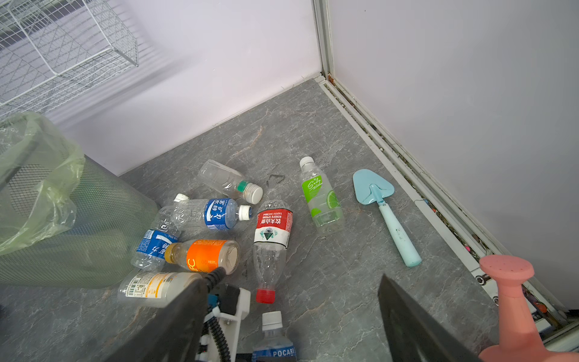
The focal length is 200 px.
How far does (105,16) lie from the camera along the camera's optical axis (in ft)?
1.442

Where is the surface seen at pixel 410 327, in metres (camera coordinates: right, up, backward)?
(0.040, -0.049, -0.069)

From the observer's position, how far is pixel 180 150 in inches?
26.07

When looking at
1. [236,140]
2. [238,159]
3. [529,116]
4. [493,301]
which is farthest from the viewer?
[236,140]

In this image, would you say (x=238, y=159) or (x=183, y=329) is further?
(x=238, y=159)

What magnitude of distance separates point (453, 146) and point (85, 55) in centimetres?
80.7

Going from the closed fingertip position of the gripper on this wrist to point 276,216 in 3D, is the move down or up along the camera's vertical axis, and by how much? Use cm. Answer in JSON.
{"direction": "down", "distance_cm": 2.5}

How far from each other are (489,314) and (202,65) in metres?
0.772

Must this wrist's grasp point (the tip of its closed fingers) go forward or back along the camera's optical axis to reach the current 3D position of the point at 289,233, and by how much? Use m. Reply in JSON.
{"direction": "forward", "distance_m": 0.291}

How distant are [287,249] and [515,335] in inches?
12.26

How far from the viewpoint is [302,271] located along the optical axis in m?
0.377

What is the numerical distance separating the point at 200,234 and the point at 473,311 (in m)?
0.514

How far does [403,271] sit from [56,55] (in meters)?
0.827

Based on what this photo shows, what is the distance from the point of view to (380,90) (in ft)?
1.633

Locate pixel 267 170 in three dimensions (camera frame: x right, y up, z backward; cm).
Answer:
(-6.5, 0.8, -52.3)

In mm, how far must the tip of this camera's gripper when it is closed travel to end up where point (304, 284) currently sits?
304

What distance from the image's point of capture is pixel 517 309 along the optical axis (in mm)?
216

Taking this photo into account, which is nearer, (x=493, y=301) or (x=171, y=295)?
(x=493, y=301)

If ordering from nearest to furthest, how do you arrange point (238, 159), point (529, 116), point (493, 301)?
point (529, 116) < point (493, 301) < point (238, 159)

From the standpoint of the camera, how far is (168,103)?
2.004 ft

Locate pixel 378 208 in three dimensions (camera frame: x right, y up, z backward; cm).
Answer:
(16.9, -6.4, -39.9)

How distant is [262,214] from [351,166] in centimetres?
22.3

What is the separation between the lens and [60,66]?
469mm

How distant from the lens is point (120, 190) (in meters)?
0.432

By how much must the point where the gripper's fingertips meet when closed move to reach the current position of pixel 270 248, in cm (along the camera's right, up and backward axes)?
(-3.8, -7.1, -26.2)

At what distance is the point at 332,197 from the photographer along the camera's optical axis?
1.242 ft

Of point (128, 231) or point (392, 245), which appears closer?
point (392, 245)
